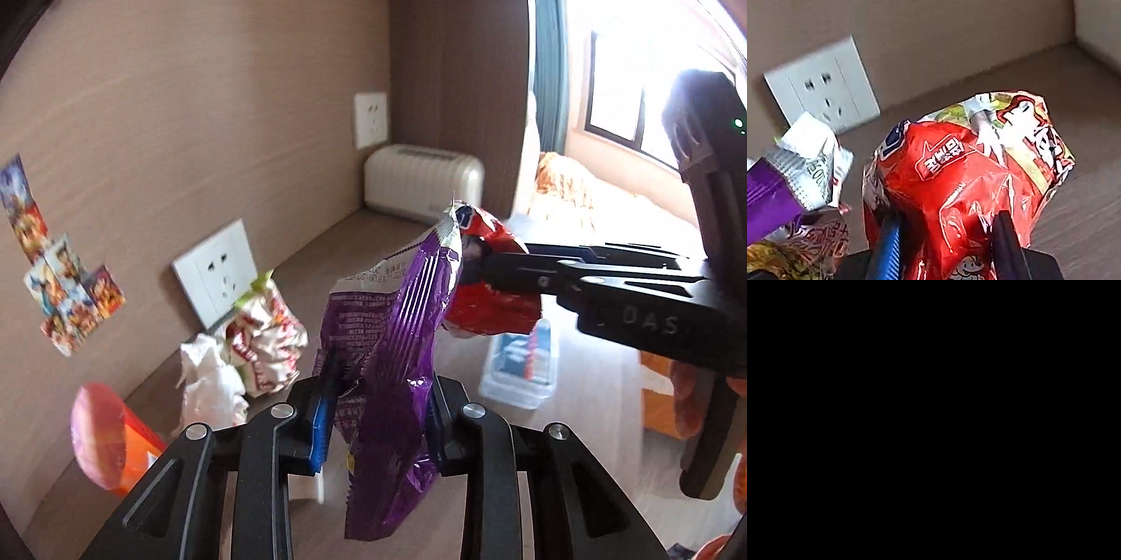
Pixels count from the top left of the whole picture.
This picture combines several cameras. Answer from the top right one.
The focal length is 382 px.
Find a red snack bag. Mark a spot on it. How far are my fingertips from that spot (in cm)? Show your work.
Where the fingertips would meet: at (951, 238), depth ≈ 12.9 cm
Red snack bag: at (968, 197), depth ≈ 11.7 cm
Forward = object depth − fingertip depth = 11.7 − 12.9 = -1.2 cm
Right of the fingertips ≈ 0.5 cm
Down from the fingertips ≈ -1.7 cm
Straight-line distance = √(forward² + right² + down²) = √((-1.2)² + 0.5² + (-1.7)²) = 2.1 cm
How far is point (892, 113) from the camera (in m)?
0.363
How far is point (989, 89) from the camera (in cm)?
35.8
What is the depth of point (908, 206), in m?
0.115
